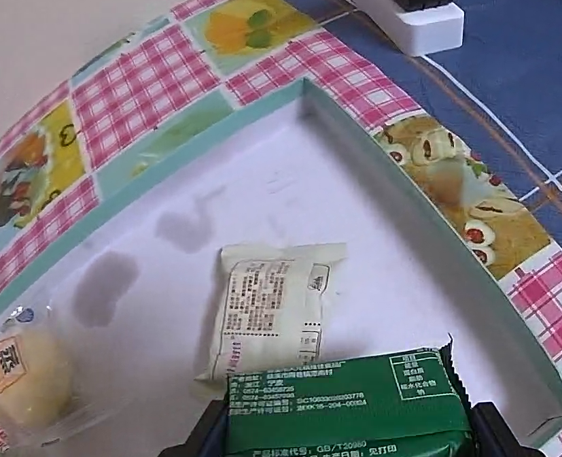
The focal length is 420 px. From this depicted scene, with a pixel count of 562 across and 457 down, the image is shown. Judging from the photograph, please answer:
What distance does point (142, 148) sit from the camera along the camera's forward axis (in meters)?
0.301

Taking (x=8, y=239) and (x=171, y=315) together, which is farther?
(x=8, y=239)

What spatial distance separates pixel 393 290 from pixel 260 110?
0.134 m

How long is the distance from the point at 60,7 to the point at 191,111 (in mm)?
212

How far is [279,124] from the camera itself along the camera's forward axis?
0.259 meters

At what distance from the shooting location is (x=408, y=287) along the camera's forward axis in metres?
0.190

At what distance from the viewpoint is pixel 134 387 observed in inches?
8.15

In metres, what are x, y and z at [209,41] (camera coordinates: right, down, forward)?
(-0.068, -0.169, 0.349)

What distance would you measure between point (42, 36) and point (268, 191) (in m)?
0.317

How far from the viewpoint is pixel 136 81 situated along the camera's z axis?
34.7cm

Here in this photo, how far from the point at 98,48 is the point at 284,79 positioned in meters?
0.236

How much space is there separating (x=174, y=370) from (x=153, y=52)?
291mm

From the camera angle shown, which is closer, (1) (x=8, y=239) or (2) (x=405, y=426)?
(2) (x=405, y=426)

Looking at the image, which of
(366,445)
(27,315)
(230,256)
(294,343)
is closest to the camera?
(366,445)

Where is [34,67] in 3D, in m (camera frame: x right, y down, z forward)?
(-0.261, -0.176, 0.362)

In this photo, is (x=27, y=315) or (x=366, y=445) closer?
(x=366, y=445)

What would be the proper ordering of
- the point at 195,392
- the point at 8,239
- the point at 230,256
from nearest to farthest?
the point at 195,392, the point at 230,256, the point at 8,239

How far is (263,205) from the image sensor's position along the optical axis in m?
0.238

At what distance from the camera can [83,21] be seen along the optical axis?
0.358 m

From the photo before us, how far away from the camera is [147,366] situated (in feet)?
0.691

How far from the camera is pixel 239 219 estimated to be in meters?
0.238

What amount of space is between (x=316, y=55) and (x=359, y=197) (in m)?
0.138

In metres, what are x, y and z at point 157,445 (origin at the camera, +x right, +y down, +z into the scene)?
(-0.067, 0.107, 0.187)
